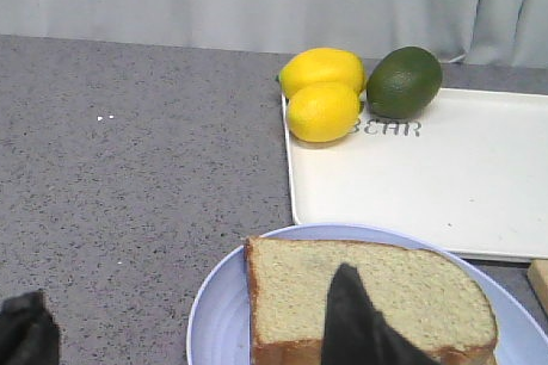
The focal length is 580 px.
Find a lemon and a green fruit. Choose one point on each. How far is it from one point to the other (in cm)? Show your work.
Lemon: pixel (322, 112), depth ≈ 54.0 cm
Green fruit: pixel (405, 82), depth ≈ 57.5 cm
Gap across the image ≈ 9.4 cm
Depth gap = 57.5 - 54.0 = 3.5 cm
Straight-line distance = √(gap across the image² + depth gap²) = √(9.4² + 3.5²) = 10.0 cm
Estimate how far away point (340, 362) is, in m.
0.11
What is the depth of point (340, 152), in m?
0.56
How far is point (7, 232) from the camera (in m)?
0.46
